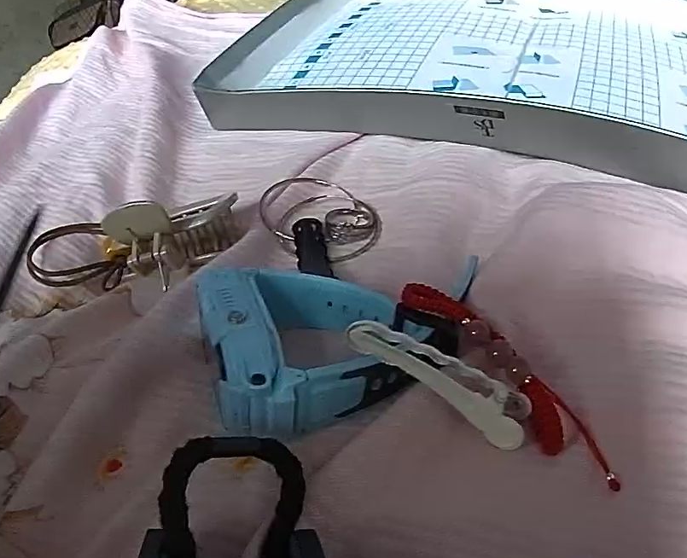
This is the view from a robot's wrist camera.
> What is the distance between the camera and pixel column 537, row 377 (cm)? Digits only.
13.5
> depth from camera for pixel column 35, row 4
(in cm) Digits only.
185.5
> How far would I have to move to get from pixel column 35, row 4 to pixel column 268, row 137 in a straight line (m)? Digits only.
2.348
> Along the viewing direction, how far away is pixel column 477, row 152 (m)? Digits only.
0.238
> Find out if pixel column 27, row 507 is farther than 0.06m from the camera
yes
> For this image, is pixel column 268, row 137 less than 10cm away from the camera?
no
